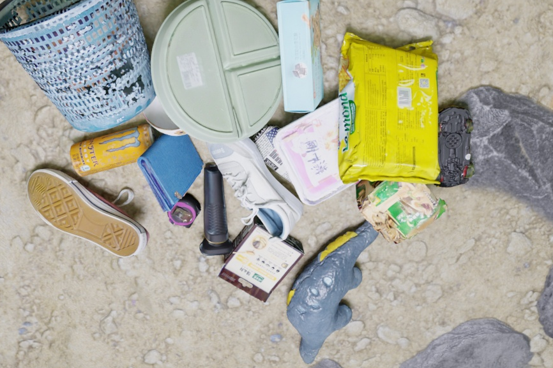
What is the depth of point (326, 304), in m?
1.071
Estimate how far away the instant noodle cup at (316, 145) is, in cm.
97.0
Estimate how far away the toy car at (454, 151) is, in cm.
101.3
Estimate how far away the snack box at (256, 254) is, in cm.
109.0
